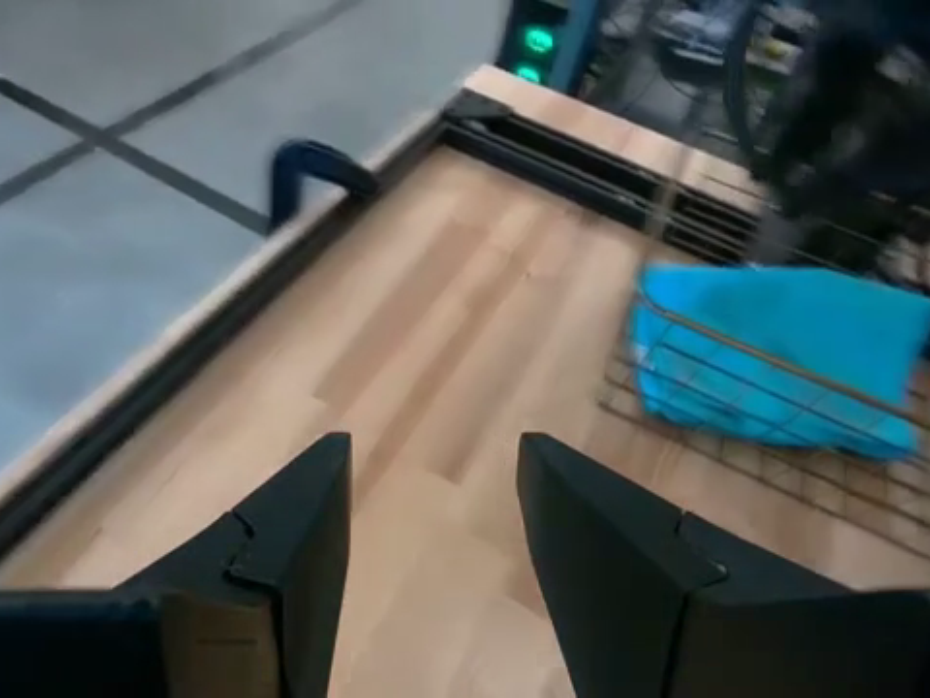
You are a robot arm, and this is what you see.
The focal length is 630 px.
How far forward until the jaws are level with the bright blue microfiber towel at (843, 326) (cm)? Looks like 31 cm.
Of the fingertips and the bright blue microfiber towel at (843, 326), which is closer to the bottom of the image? The fingertips are closer to the bottom edge than the bright blue microfiber towel at (843, 326).
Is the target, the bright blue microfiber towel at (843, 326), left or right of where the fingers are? Looks like right.
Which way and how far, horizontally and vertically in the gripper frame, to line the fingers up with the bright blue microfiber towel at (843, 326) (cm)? Move 30 cm right and 7 cm down.
